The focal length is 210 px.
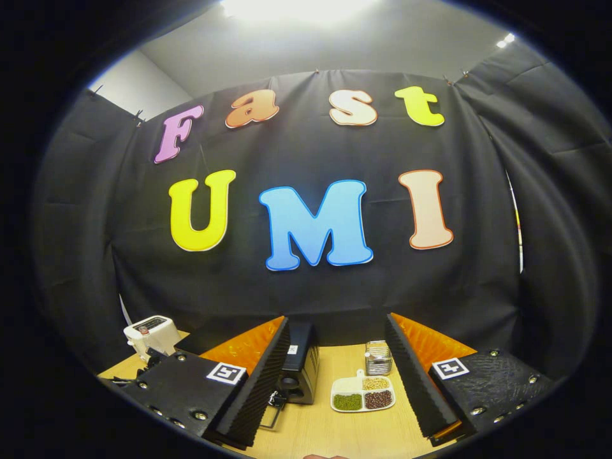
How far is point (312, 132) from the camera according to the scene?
63.9 centimetres

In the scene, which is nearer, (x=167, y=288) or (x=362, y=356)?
(x=362, y=356)

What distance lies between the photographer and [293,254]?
63.8cm

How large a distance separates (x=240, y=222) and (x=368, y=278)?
18.36 inches

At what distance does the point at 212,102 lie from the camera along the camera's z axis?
711mm

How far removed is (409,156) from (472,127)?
0.340 m

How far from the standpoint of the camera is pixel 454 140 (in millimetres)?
538

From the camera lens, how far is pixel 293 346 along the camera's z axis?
0.403 m

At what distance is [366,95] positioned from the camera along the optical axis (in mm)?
617

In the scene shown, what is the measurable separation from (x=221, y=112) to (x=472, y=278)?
4.140ft

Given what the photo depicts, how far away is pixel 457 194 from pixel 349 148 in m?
0.415

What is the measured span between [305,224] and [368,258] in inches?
9.06

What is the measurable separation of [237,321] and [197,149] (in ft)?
2.527

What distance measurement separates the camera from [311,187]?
0.631 metres

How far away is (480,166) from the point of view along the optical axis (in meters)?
0.488

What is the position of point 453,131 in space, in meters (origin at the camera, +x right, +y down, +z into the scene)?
(0.545, -0.440, 0.536)

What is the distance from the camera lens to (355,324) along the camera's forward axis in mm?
611

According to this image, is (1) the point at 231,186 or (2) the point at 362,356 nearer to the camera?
(2) the point at 362,356

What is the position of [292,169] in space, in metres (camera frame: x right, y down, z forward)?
(-0.048, -0.221, 0.642)

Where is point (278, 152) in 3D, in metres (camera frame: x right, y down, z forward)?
(-0.099, -0.298, 0.652)
